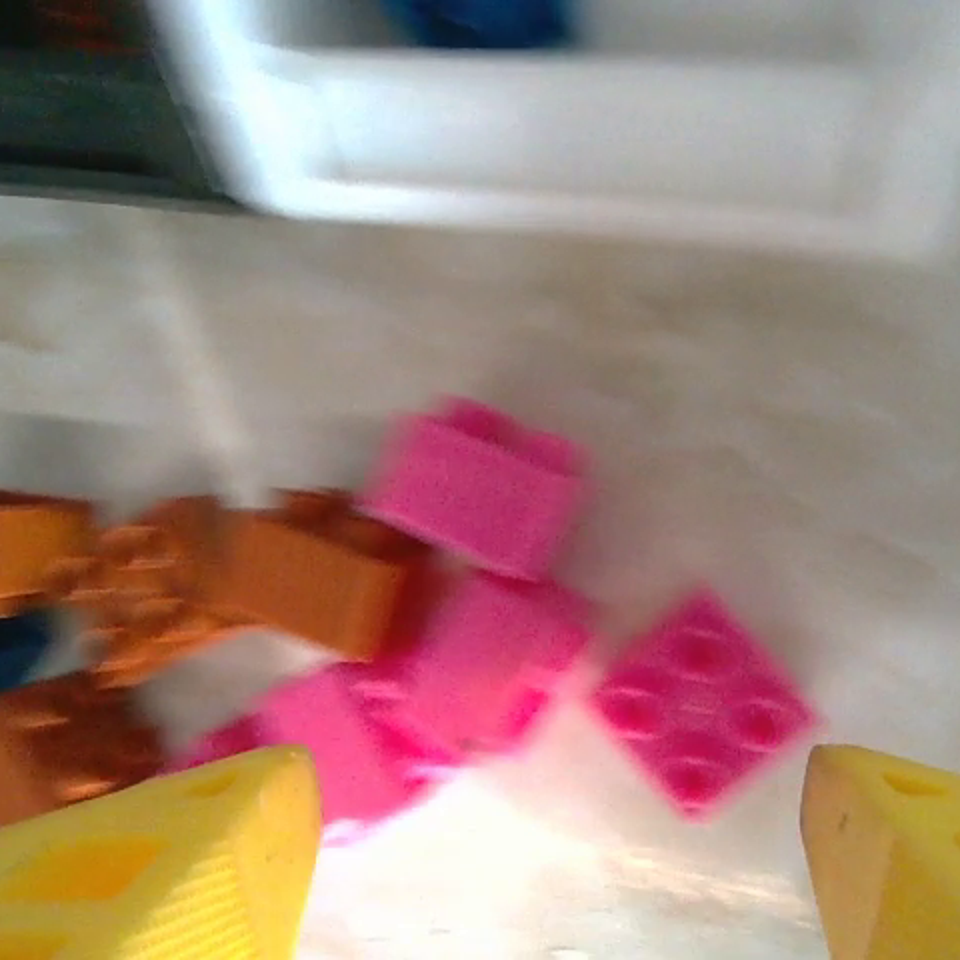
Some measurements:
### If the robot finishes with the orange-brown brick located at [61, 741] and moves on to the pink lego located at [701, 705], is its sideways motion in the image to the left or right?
right

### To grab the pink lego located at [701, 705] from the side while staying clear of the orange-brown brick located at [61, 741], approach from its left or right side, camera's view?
right

